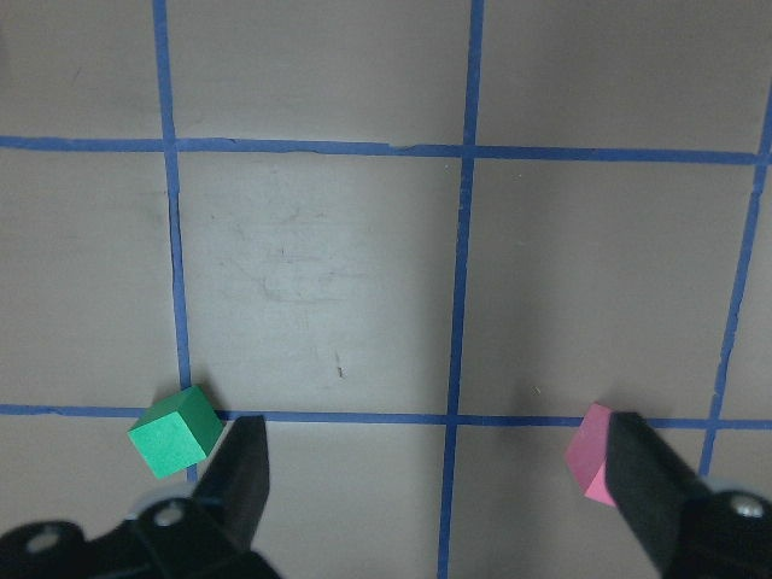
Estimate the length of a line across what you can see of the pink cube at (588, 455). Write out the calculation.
Real size ~ 7.4 cm
Edge pixels: (587, 414), (590, 497)
Apparent size = sqrt((590 - 587)**2 + (497 - 414)**2) = 83 px
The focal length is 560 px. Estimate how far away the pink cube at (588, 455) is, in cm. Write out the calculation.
Distance from the camera = focal length * real size / apparent size = 560 * 7.4 / 83 = 49.9 cm
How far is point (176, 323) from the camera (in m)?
0.490
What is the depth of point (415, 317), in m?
0.490
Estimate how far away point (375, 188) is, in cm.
46.1
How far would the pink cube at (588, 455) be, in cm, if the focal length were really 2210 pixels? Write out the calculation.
Distance from the camera = focal length * real size / apparent size = 2210 * 7.4 / 83 = 197.0 cm
